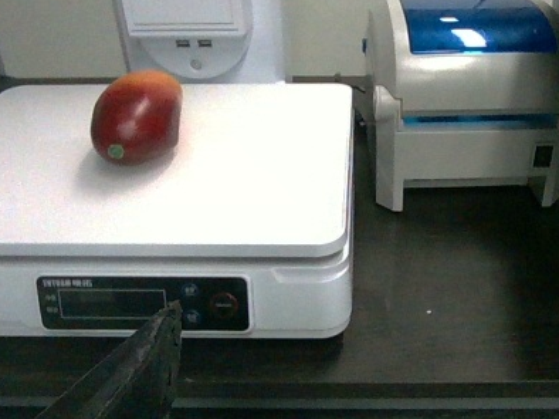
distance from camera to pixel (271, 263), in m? Roughly 0.355 m.
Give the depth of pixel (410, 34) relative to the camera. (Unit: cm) That's 47.0 cm.
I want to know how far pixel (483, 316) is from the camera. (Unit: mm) Depth: 404 mm.
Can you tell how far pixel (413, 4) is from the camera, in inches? I'd say 20.3 in.
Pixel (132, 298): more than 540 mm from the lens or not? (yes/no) No
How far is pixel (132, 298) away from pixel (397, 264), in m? That's roughly 0.210 m.
